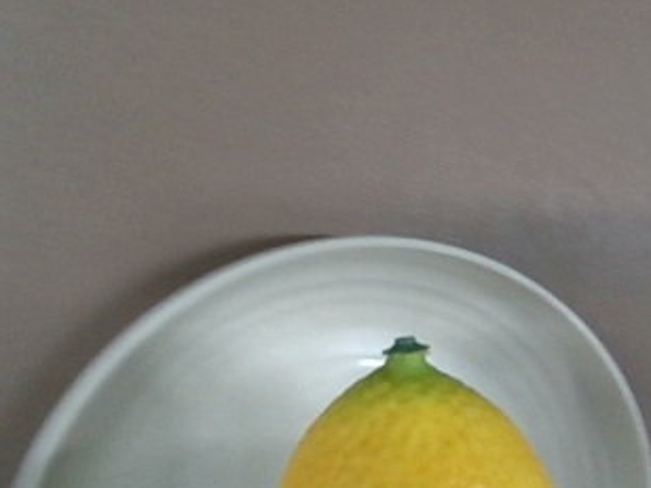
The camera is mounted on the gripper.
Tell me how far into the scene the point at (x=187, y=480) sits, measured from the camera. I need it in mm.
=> 242
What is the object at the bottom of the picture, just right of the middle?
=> A lemon
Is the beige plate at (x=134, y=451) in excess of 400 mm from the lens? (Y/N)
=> N
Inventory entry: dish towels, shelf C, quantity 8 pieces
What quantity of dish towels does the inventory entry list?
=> The entry lists 8 pieces.
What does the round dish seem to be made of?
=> Glazed ceramic
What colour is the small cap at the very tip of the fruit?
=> Dark green
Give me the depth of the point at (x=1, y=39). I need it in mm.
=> 234
